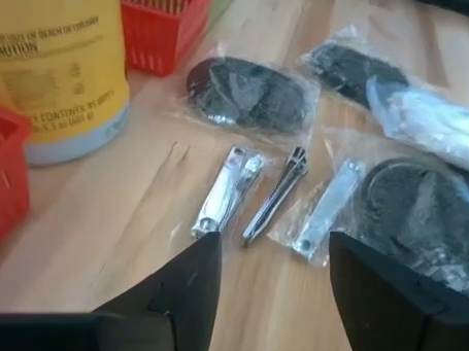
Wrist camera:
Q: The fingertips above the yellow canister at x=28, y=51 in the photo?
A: no
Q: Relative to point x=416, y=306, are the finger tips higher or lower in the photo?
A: higher
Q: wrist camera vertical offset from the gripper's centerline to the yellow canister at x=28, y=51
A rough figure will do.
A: 62 millimeters up
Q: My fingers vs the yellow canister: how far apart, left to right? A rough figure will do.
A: 109 millimeters to the left
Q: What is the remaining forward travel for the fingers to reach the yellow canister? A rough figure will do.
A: 62 millimeters
